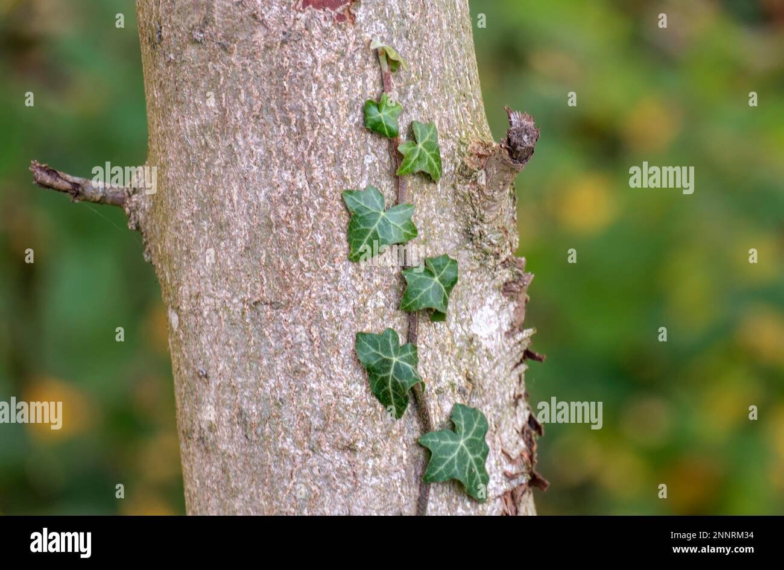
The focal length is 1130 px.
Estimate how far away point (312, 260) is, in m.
0.55
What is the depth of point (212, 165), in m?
0.56
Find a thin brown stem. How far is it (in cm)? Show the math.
Pixel: (412, 314)
Endpoints: (381, 47), (425, 512)
Apparent span = sqrt((425 - 381)^2 + (512 - 47)^2) = 467 px
Real span: about 23.1 cm
Distance from the camera = focal length * real span / apparent span = 1130 * 23.1 / 467 = 55.9 cm
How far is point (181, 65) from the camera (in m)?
0.56
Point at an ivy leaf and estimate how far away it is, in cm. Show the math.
Pixel: (460, 452)
Endpoints: (459, 404), (469, 494)
Apparent span = sqrt((469 - 459)^2 + (494 - 404)^2) = 91 px
Real span: about 4.6 cm
Distance from the camera = focal length * real span / apparent span = 1130 * 4.6 / 91 = 57.1 cm
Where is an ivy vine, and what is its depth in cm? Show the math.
Pixel: (417, 295)
Endpoints: (374, 41), (425, 511)
Apparent span = sqrt((425 - 374)^2 + (511 - 41)^2) = 473 px
Real span: about 23.2 cm
Distance from the camera = focal length * real span / apparent span = 1130 * 23.2 / 473 = 55.4 cm
